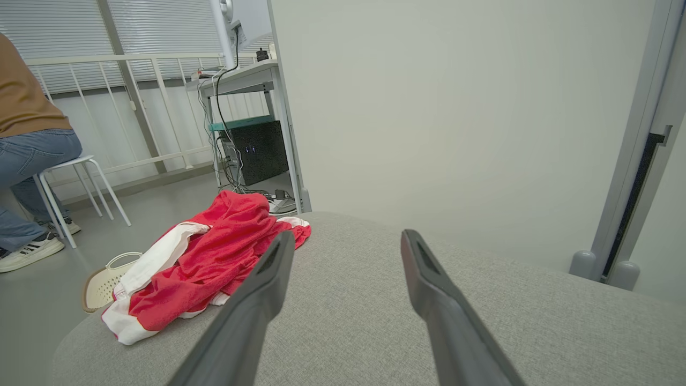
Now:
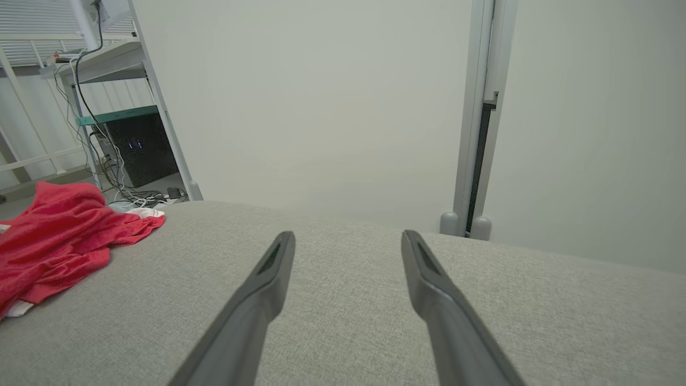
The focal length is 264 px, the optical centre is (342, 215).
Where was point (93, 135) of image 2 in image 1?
[219, 139]
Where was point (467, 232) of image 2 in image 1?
[603, 277]
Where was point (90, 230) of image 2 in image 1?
[264, 235]
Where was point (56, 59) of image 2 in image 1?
[199, 75]
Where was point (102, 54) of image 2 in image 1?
[241, 73]
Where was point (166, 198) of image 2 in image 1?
[273, 198]
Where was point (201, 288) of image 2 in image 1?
[373, 306]
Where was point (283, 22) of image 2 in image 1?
[418, 46]
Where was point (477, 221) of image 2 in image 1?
[620, 265]
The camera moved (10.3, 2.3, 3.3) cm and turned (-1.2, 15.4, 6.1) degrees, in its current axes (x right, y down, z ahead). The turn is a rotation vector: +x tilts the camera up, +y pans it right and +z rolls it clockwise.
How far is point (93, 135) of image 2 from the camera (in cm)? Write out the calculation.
In image 1: (219, 139)
Lens distortion: too large to triangulate
Depth ≈ 167.2 cm
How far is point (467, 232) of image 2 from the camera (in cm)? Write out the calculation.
In image 1: (603, 277)
Lens distortion: too large to triangulate
Depth ≈ 63.3 cm
